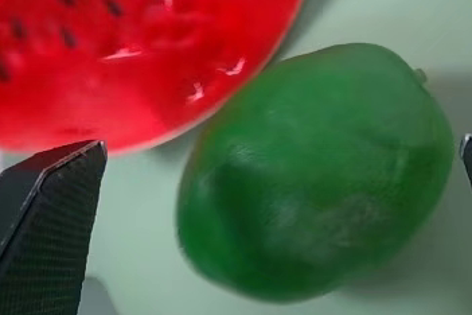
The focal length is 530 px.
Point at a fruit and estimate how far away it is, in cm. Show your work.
Position in the image: (324, 167)
Edge pixels: (181, 246), (438, 102)
Span in pixels = sqrt((438 - 181)^2 + (246 - 102)^2) = 295 px
Real span ≈ 6.8 cm
Distance = focal length * real span / span in pixels = 530 * 6.8 / 295 = 12.2 cm
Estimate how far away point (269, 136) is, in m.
0.117
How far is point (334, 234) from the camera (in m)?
0.112
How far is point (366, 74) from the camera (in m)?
0.120
